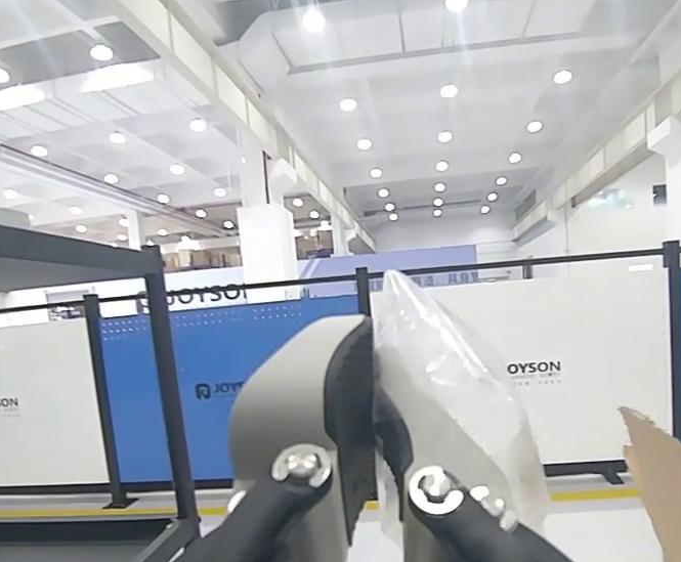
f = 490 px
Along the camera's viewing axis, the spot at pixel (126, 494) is 8.4 ft out.
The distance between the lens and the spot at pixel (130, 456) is 8.5 ft.
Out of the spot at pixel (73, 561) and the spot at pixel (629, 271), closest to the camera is the spot at pixel (73, 561).
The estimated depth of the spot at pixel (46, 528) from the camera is 2.1 ft.
